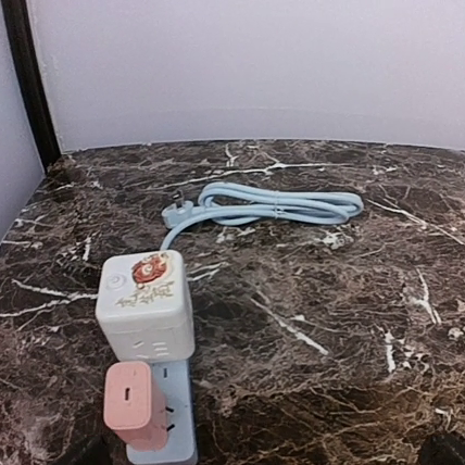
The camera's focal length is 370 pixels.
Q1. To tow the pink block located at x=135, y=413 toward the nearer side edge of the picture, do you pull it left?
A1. Yes.

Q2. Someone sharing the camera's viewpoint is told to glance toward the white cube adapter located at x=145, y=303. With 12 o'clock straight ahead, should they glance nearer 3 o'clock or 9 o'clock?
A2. 9 o'clock.

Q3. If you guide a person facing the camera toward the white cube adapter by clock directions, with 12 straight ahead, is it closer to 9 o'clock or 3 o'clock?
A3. 3 o'clock.

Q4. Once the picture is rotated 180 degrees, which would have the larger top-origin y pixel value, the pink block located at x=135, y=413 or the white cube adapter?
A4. The white cube adapter.

